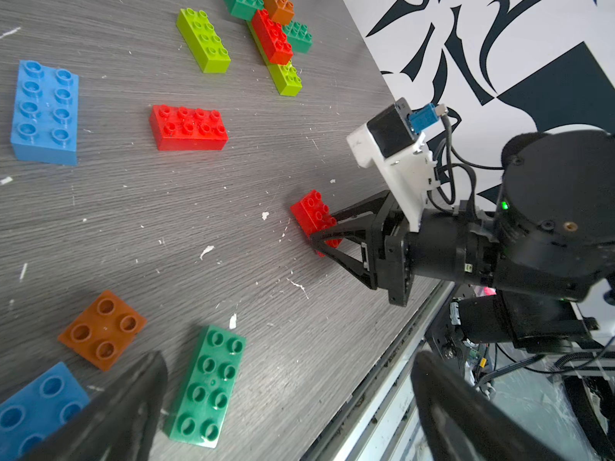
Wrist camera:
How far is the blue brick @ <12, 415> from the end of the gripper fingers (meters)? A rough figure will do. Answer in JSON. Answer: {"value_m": 0.13}
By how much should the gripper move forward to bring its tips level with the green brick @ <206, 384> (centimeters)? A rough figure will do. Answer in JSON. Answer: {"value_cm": 4}
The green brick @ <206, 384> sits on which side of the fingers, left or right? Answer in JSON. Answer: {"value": "left"}
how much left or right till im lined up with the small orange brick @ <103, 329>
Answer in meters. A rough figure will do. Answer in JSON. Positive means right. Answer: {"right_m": -0.11}
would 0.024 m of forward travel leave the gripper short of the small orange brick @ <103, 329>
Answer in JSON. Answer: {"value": true}
